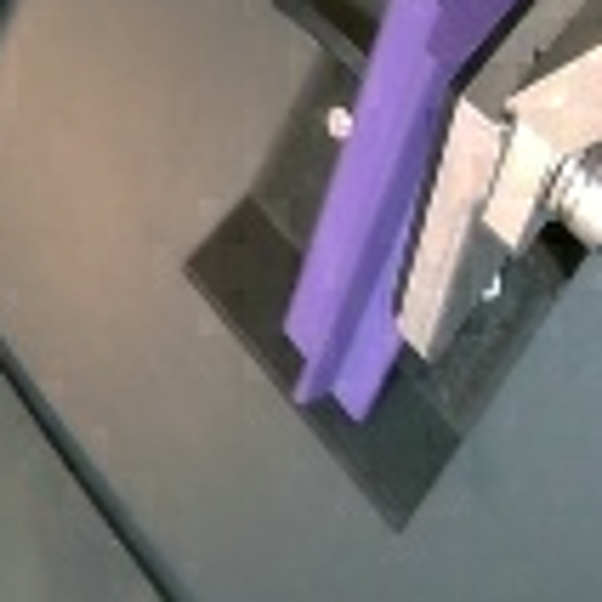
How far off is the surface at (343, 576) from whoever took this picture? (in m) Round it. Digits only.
0.41
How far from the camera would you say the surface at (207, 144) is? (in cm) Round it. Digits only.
41
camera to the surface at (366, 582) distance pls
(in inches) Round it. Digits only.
16
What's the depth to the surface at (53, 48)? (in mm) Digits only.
431
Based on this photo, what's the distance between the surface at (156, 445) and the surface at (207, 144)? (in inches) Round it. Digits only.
5
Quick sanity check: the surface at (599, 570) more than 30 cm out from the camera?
Yes.
